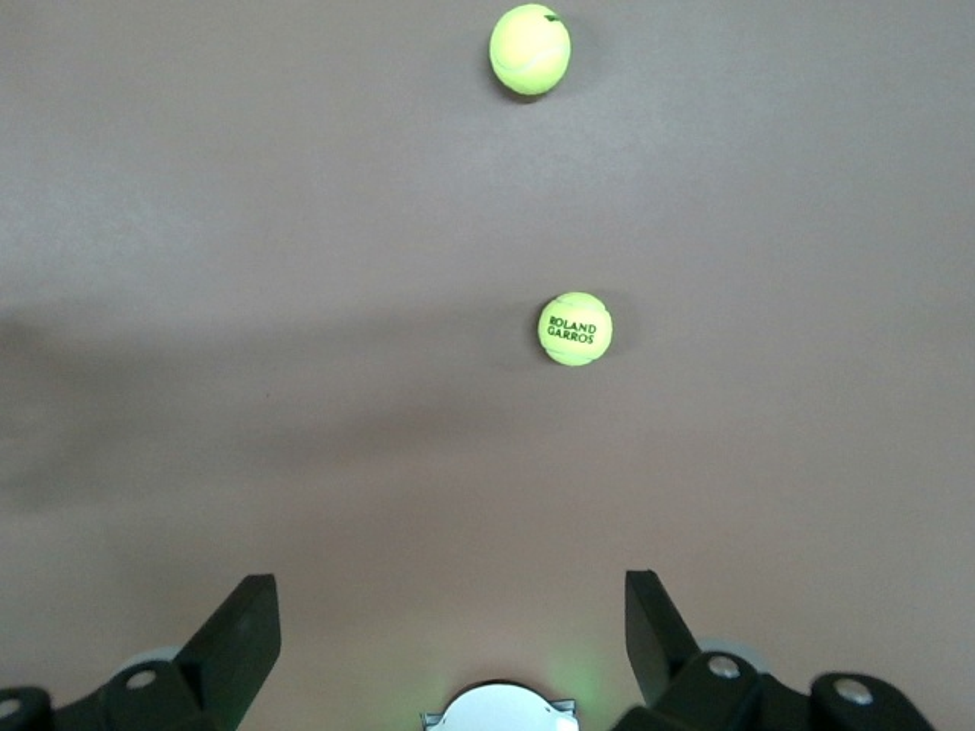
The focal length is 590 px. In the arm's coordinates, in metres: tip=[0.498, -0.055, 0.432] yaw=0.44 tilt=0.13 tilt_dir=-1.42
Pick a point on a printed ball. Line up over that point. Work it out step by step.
Printed ball: at (573, 329)
Going straight down, the gripper lands at: (492, 321)
Offset right in the picture ≈ 0.074 m
Offset up in the picture ≈ 0.003 m
Picture right, in the arm's axes = (cos(yaw), sin(yaw)) = (cos(0.44), sin(0.44)) = (0.905, 0.426)
Picture up, in the arm's axes = (-sin(yaw), cos(yaw)) = (-0.426, 0.905)
Move = offset right * picture right + offset up * picture up = 0.074 * (0.905, 0.426) + 0.003 * (-0.426, 0.905) = (0.066, 0.034) m
New position = tip + move = (0.498, -0.055) + (0.066, 0.034) = (0.564, -0.021) m
Distance to move = sqrt(0.066^2 + 0.034^2) = 0.074 m
Lined up already (within 0.02 m)? 0.074 >= 0.02, so no
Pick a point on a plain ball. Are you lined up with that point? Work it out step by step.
Plain ball: at (530, 49)
Going straight down, the gripper lands at: (492, 321)
Offset right in the picture ≈ 0.034 m
Offset up in the picture ≈ 0.234 m
Picture right, in the arm's axes = (cos(yaw), sin(yaw)) = (cos(0.44), sin(0.44)) = (0.905, 0.426)
Picture up, in the arm's axes = (-sin(yaw), cos(yaw)) = (-0.426, 0.905)
Move = offset right * picture right + offset up * picture up = 0.034 * (0.905, 0.426) + 0.234 * (-0.426, 0.905) = (-0.069, 0.226) m
New position = tip + move = (0.498, -0.055) + (-0.069, 0.226) = (0.429, 0.171) m
Distance to move = sqrt((-0.069)^2 + 0.226^2) = 0.236 m
Lined up (within 0.02 m)? 0.236 >= 0.02, so no
